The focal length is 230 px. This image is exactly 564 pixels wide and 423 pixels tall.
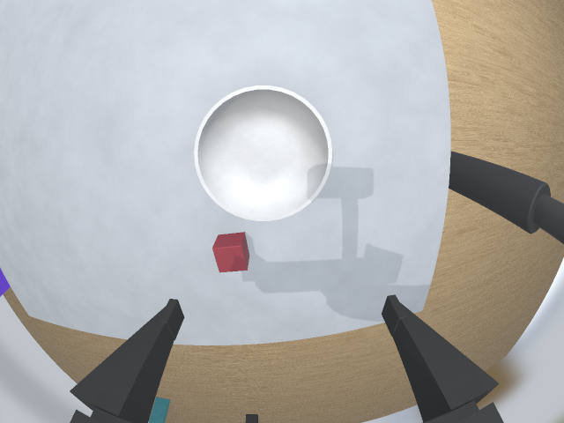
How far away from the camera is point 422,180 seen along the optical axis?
0.667ft

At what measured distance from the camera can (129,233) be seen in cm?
21.3

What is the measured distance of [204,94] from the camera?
0.553 ft

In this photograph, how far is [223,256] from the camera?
0.195 metres

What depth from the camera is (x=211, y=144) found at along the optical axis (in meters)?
0.171

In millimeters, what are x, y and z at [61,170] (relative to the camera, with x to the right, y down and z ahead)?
(-258, -48, 180)

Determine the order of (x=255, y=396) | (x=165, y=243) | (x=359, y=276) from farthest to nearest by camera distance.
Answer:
(x=255, y=396) → (x=359, y=276) → (x=165, y=243)

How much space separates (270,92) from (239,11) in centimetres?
8.8

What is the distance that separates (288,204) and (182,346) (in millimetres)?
1947

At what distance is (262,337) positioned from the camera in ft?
0.905

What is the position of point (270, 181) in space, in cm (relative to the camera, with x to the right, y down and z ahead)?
(-0.9, -2.5, 19.5)

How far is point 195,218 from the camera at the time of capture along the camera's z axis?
0.209 m

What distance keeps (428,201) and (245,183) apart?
0.618 ft

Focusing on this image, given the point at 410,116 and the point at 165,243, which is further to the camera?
the point at 165,243

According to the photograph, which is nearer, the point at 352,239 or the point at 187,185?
the point at 187,185

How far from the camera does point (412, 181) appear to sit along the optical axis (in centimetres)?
20.4

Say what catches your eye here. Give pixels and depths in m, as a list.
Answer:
- cube (231,252): 0.193 m
- bowl (263,152): 0.186 m

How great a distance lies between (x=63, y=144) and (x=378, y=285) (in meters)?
0.403
